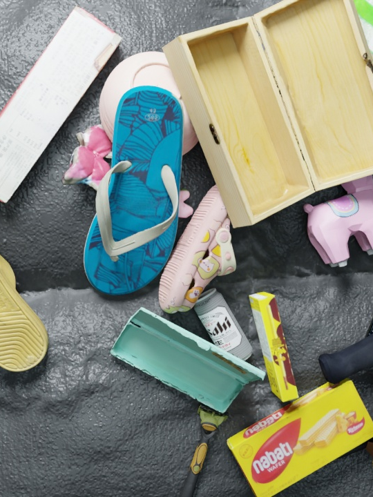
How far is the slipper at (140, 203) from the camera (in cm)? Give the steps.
Opposite edges: (164, 88), (117, 295)
Real size parallel to the image plane ≈ 27.4 cm
Size in the image = sqrt((164 - 117)^2 + (295 - 88)^2) = 212 px
Focal length ≈ 630 px
Distance from the camera = focal length * real size / size in the image = 630 * 27.4 / 212 = 81.4 cm
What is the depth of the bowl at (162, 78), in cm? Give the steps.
Opposite edges: (120, 62), (186, 153)
Real size parallel to the image plane ≈ 14.9 cm
Size in the image = sqrt((186 - 120)^2 + (153 - 62)^2) = 112 px
Distance from the camera = focal length * real size / size in the image = 630 * 14.9 / 112 = 83.8 cm
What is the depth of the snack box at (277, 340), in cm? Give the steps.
Opposite edges: (260, 291), (286, 402)
Real size parallel to the image plane ≈ 16.1 cm
Size in the image = sqrt((286 - 260)^2 + (402 - 291)^2) = 114 px
Distance from the camera = focal length * real size / size in the image = 630 * 16.1 / 114 = 89.0 cm
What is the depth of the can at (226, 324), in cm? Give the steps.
Opposite edges: (205, 291), (245, 360)
Real size parallel to the image plane ≈ 11.3 cm
Size in the image = sqrt((245 - 205)^2 + (360 - 291)^2) = 80 px
Distance from the camera = focal length * real size / size in the image = 630 * 11.3 / 80 = 89.0 cm
